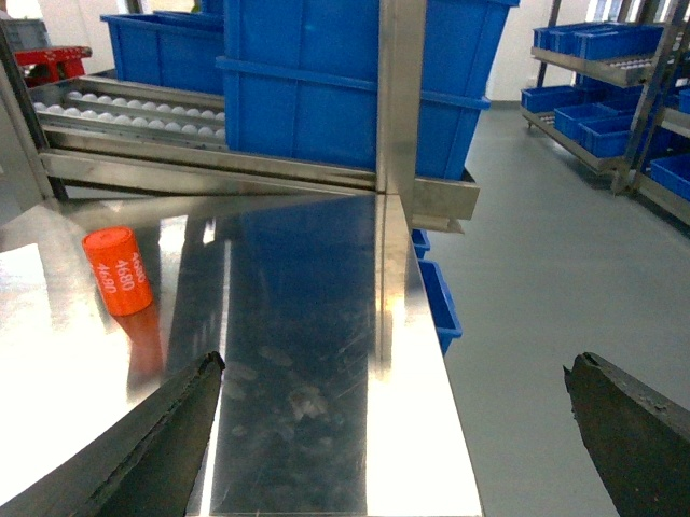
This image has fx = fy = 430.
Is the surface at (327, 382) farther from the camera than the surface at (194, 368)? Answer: Yep.
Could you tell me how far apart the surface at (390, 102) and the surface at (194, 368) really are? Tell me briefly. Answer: ~650 mm
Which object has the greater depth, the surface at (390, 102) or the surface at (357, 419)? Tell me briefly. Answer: The surface at (390, 102), I'd say.
